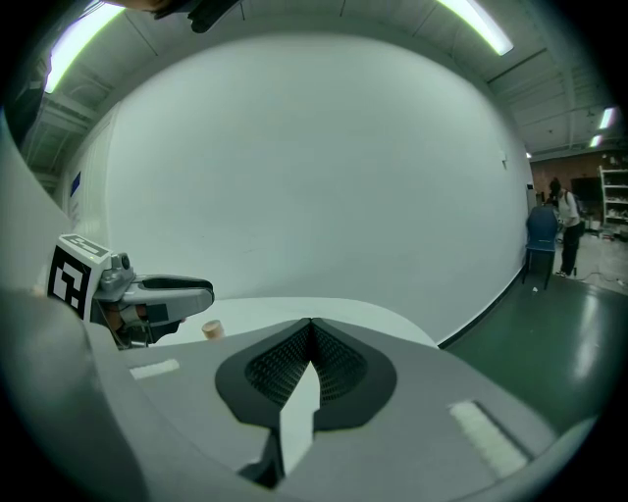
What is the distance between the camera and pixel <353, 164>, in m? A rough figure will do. 0.48 m.
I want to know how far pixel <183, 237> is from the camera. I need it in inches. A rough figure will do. 17 in.
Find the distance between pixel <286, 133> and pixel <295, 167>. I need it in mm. 138 mm.
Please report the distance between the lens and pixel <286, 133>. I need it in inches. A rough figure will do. 17 in.
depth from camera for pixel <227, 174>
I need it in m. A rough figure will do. 0.44 m.
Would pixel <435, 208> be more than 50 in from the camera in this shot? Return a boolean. False
